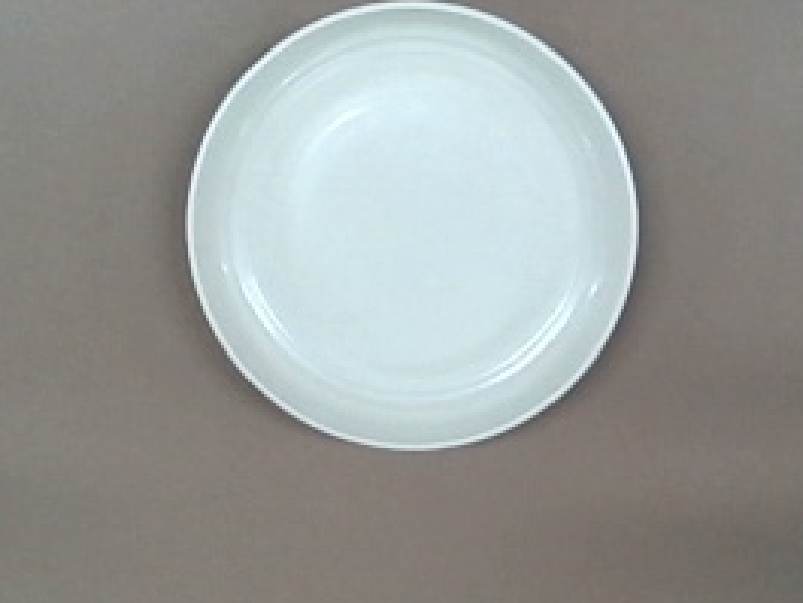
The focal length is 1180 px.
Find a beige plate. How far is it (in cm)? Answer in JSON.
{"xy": [413, 228], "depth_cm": 53.4}
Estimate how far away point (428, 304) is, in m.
0.541
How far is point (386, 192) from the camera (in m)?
0.531
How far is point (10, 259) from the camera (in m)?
0.539
